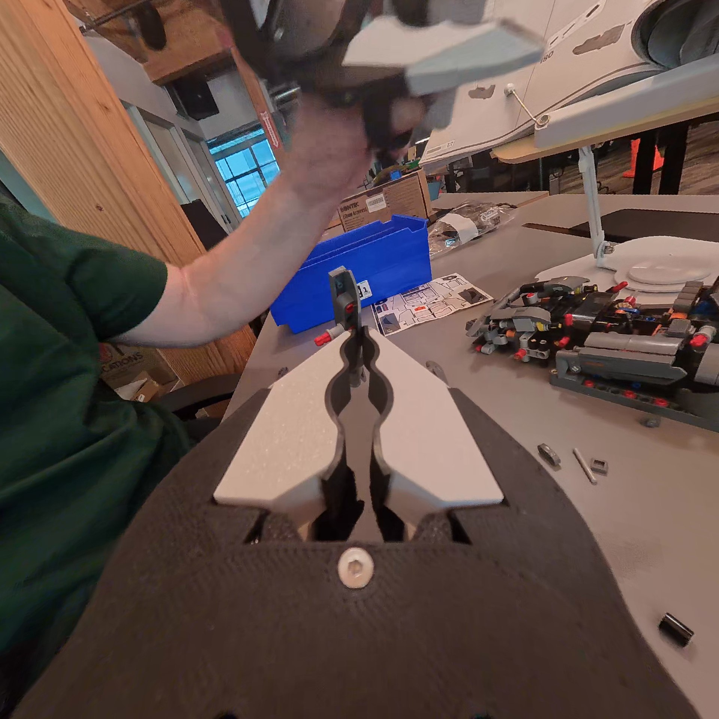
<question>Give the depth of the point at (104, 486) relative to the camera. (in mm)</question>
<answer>247 millimetres.</answer>
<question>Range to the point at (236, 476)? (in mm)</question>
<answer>68 millimetres.</answer>
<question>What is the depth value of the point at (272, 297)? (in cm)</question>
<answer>37.9 centimetres.</answer>
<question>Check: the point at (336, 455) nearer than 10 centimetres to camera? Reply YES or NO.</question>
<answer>YES.</answer>
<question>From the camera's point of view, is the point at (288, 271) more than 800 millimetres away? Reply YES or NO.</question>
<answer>NO.</answer>
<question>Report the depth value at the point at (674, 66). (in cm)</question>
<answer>21.9 centimetres.</answer>
